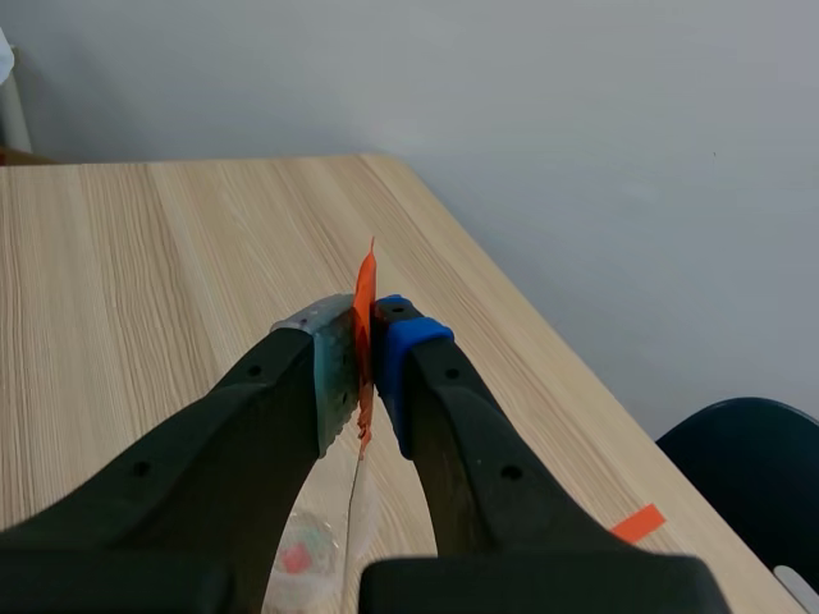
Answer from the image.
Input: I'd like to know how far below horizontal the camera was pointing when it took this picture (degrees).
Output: 42°.
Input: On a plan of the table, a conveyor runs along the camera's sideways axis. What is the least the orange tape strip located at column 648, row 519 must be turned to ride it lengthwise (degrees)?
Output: 28°.
